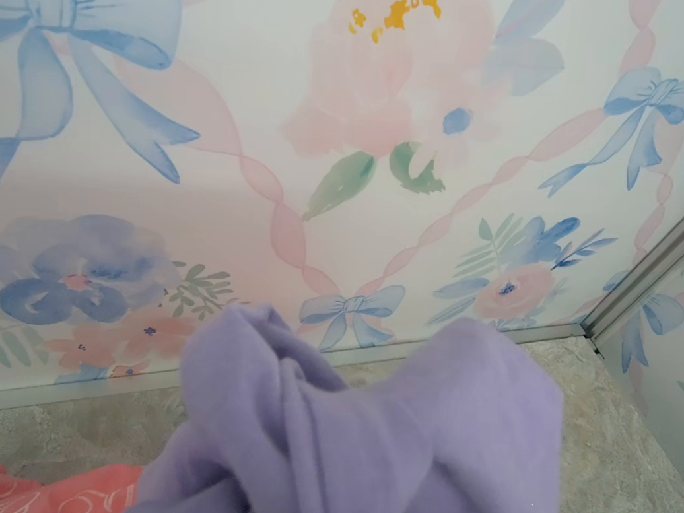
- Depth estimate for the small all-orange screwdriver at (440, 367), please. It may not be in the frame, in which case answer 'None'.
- None
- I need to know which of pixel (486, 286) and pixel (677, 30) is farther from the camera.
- Pixel (486, 286)
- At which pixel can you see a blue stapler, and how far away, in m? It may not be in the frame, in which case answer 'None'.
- None
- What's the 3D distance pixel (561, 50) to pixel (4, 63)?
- Around 0.433 metres
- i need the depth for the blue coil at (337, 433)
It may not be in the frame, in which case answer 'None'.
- None
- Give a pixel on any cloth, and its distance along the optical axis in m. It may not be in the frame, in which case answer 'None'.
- (337, 483), 0.079 metres
